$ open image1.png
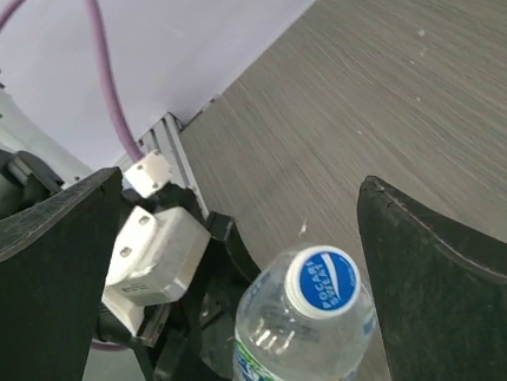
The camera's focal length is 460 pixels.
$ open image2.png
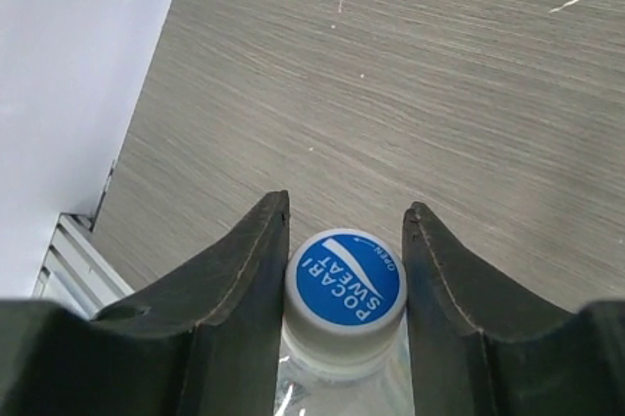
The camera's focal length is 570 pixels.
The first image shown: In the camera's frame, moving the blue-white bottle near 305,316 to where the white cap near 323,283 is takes 0.8 centimetres right, 1.4 centimetres up and 0.0 centimetres forward.
